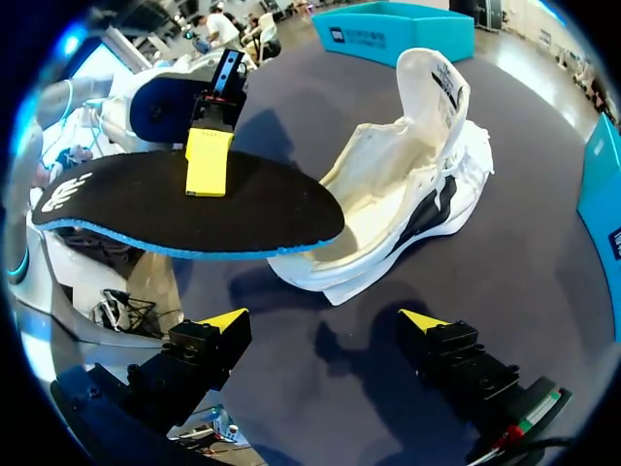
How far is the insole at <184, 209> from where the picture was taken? The depth is 7.7 cm.
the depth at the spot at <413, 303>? Roughly 19.2 cm.
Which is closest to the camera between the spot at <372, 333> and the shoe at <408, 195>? I'd say the shoe at <408, 195>.
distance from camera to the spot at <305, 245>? It's 10.0 cm away.
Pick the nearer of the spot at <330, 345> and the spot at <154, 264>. The spot at <330, 345>, it seems.
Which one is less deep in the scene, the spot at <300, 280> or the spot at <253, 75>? The spot at <300, 280> is closer.
